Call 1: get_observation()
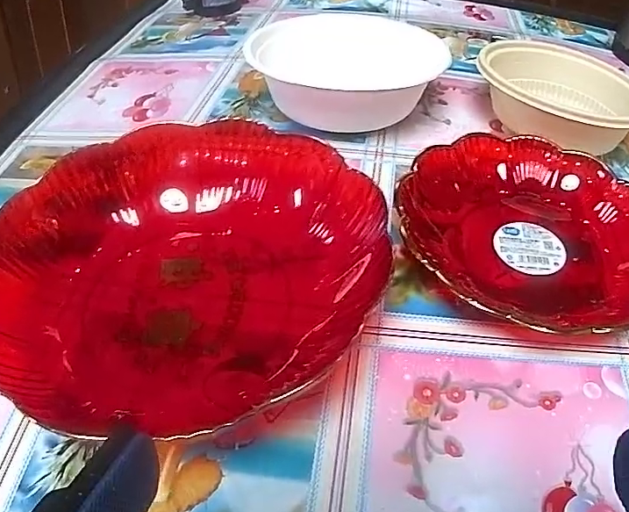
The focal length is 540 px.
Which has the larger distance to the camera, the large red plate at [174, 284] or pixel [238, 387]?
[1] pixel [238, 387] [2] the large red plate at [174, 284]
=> [2] the large red plate at [174, 284]
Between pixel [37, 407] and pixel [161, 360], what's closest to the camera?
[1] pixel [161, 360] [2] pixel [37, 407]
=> [2] pixel [37, 407]
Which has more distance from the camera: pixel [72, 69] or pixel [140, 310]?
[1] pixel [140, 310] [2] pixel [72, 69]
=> [2] pixel [72, 69]
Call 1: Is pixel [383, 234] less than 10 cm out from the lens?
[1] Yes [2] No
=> [2] No
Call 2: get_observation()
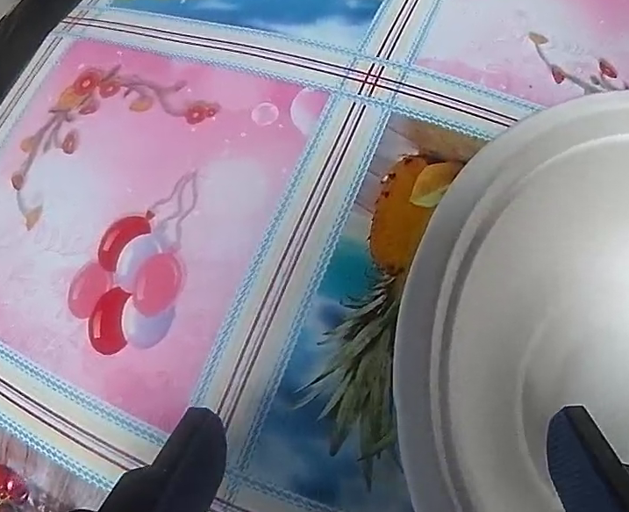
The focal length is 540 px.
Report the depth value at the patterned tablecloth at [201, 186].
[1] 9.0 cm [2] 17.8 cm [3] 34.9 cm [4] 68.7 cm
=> [2] 17.8 cm
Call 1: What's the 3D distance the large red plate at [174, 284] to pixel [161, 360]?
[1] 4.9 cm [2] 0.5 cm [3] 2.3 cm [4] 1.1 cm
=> [1] 4.9 cm
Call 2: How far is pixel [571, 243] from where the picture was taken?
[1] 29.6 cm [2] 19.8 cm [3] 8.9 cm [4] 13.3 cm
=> [4] 13.3 cm
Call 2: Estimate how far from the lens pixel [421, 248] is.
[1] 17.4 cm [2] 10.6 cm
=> [2] 10.6 cm
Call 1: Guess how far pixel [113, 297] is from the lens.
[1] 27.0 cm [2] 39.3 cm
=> [1] 27.0 cm
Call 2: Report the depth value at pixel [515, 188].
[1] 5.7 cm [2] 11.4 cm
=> [2] 11.4 cm
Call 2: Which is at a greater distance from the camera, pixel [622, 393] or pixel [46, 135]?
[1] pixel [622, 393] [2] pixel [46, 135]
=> [2] pixel [46, 135]
